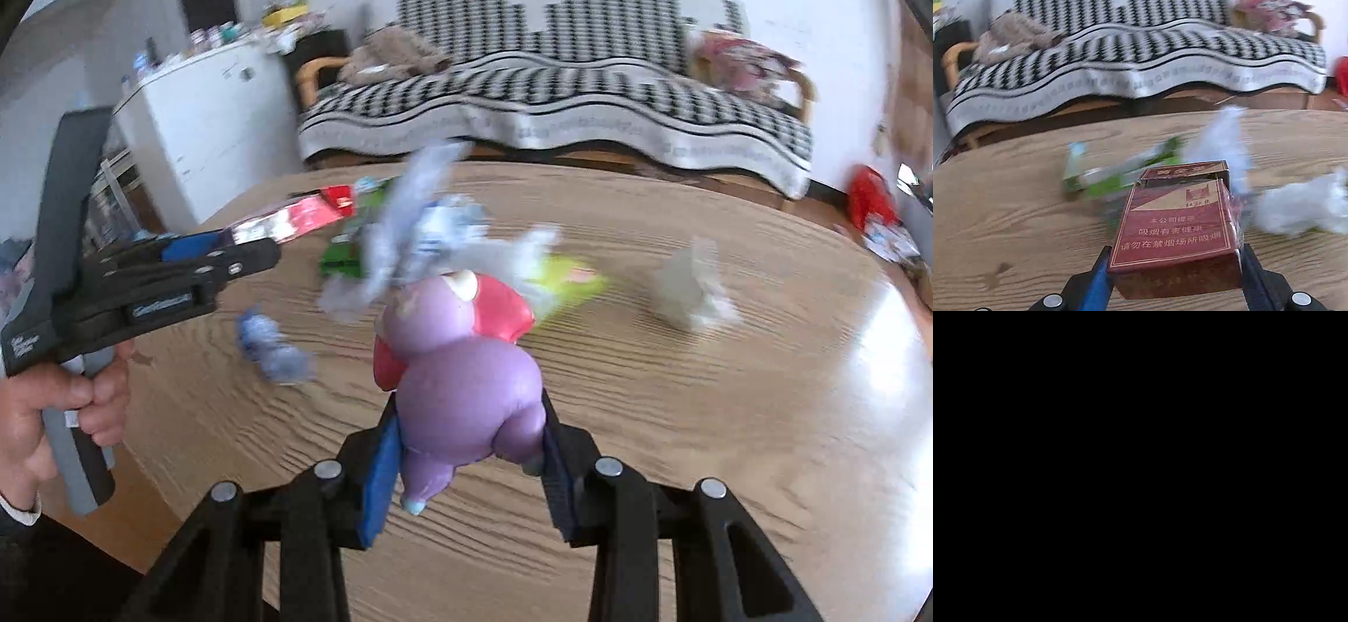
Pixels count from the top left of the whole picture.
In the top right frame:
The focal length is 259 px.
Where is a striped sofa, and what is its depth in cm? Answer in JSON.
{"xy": [1140, 52], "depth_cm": 81.5}
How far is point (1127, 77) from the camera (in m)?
0.815
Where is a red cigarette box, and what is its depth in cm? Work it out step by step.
Location: (1178, 233)
Edge pixels: (1115, 236), (1238, 225)
Span in pixels = √((1238 - 1115)² + (236 - 225)²) = 123 px
Actual span ≈ 5.8 cm
Depth = focal length × actual span / span in pixels = 259 × 5.8 / 123 = 12.2 cm
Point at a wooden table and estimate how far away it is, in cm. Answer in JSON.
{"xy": [977, 233], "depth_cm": 25.4}
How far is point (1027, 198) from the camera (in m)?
0.301
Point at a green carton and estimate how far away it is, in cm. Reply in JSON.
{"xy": [1106, 178], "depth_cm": 26.5}
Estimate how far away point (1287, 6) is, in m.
0.947
